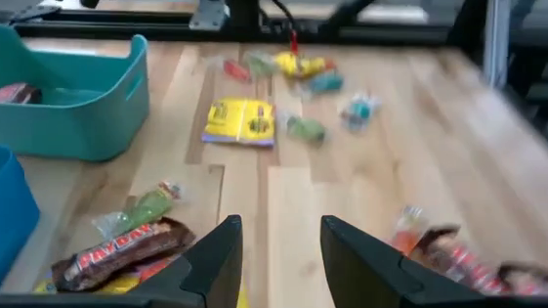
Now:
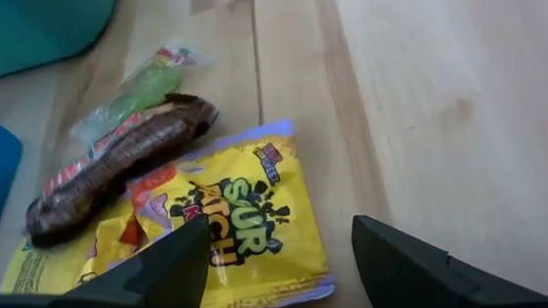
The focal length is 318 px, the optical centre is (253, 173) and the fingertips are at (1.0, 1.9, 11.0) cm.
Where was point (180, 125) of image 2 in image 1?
[174, 242]
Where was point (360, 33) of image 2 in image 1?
[276, 211]
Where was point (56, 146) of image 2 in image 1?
[69, 224]
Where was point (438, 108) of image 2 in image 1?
[301, 264]
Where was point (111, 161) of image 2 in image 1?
[133, 255]
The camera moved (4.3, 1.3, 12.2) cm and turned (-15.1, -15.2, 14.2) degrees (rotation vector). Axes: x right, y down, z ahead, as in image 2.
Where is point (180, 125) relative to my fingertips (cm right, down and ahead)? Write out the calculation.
In image 1: (174, 242)
Lens distortion: small
Corrected for the turn = (174, 242) rotated by (15.1, 15.2, -14.2) degrees = (269, 163)
Disparity in x = 269 - 180 = 89 px
Pixels from centre = 269 - 253 = 16 px
Depth = (focal length * move right - pixels from centre * move ahead) / disparity = (318 * 4.3 - 16 * 12.2) / 89 = (1367.4 - 195.2) / 89 = 1172.2 / 89 = 13.2 cm
Right of the camera = (x - centre x) * depth / focal length = (180 - 253) * 13.2 / 318 = -3.0 cm
Down from the camera = (y - centre y) * depth / focal length = (125 - 173) * 13.2 / 318 = -2.0 cm
From the fingertips = (right, down, depth) - fingertips = (-3.0, -2.0, 13.2) - (1.0, 1.9, 11.0) = (-4.0, -3.9, 2.2) cm
Between the fingers? no
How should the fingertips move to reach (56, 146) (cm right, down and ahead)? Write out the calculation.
In image 1: (69, 224)
Lens distortion: small
Corrected for the turn = (69, 224) rotated by (15.1, 15.2, -14.2) degrees = (176, 168)
Disparity in x = 176 - 56 = 120 px
Pixels from centre = 176 - 253 = -77 px
Depth = (focal length * move right - pixels from centre * move ahead) / disparity = (318 * 4.3 - (-77) * 12.2) / 120 = (1367.4 - (-939.4)) / 120 = 2306.8 / 120 = 19.2 cm
Right of the camera ≈ -12.1 cm
Down from the camera ≈ -1.6 cm
From the fingertips = (right, down, depth) - fingertips = (-12.1, -1.6, 19.2) - (1.0, 1.9, 11.0) = (-13.1, -3.5, 8.2) cm
Between the fingers? no
